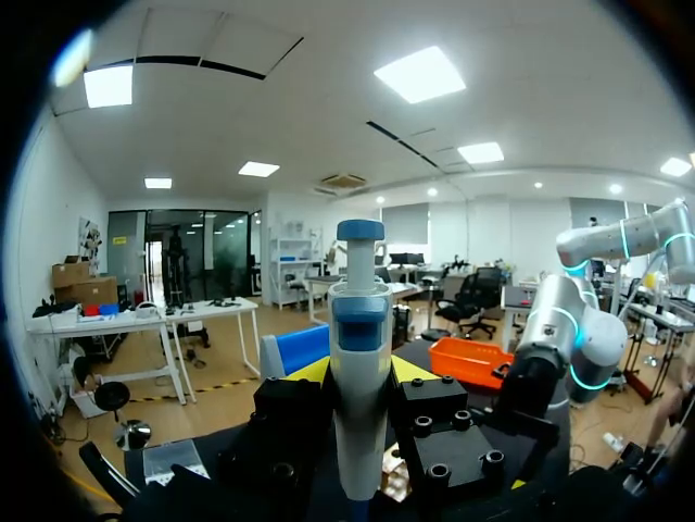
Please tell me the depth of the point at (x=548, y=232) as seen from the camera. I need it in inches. approximately 147.2 inches
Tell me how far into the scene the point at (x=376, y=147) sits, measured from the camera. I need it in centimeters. approximately 288.1 centimeters
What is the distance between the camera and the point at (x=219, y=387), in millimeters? approximately 1608 millimeters
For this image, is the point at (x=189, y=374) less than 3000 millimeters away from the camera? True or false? true
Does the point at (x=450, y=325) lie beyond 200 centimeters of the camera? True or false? true
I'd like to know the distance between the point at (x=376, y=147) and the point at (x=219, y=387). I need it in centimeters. approximately 339.5 centimeters
